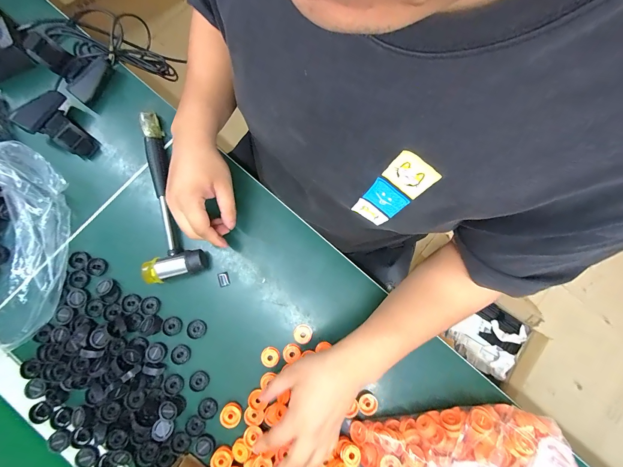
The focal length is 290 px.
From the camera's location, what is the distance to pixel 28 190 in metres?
0.379

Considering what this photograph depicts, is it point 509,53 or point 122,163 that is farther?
point 122,163

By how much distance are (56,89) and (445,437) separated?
70.1cm

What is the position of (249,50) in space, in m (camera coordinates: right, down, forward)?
(-0.055, -0.164, 0.258)

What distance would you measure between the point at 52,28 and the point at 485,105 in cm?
59.5

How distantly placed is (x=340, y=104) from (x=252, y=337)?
32.4cm

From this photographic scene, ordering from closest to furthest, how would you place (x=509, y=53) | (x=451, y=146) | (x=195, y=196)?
1. (x=509, y=53)
2. (x=451, y=146)
3. (x=195, y=196)

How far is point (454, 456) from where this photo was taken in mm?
351

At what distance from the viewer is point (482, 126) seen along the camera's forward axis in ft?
0.580

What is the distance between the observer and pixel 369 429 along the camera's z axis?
377 mm

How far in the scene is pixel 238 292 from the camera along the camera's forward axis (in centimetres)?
41.4

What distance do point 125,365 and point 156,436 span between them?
0.098 metres

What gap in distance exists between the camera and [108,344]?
0.386 meters

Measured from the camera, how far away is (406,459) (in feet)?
1.149

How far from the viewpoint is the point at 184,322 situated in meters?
0.405

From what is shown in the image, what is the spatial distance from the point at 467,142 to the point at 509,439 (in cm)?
37.4

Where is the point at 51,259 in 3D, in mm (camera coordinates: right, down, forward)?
(-357, 35, 397)

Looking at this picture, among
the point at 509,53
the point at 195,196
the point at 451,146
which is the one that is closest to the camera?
the point at 509,53

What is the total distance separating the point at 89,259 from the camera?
0.407 metres

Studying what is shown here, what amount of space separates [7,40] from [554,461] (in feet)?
2.955

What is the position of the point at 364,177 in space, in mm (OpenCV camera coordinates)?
(49, -53, 270)

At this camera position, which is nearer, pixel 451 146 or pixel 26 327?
pixel 451 146

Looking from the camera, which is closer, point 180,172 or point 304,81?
point 304,81
